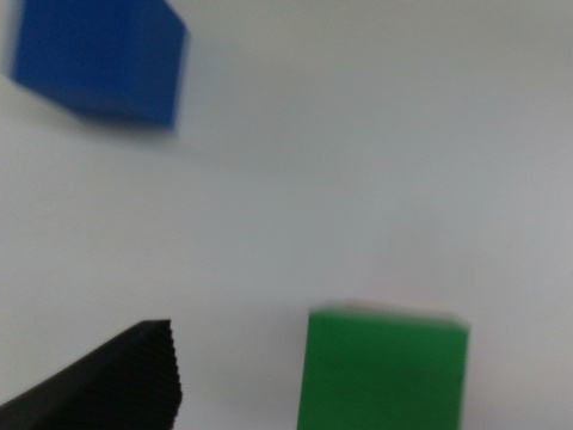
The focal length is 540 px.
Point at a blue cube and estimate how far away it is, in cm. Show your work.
Pixel: (100, 47)
Edges: (16, 45), (180, 65)
Apparent size = √((180 - 16)² + (65 - 45)²) = 165 px
Actual size ≈ 6.5 cm
Distance = focal length × actual size / apparent size = 540 × 6.5 / 165 = 21.3 cm
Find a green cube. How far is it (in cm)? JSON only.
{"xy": [384, 364], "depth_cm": 16.3}
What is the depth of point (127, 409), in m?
0.100
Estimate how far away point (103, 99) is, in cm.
21.2
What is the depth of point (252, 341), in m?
0.247
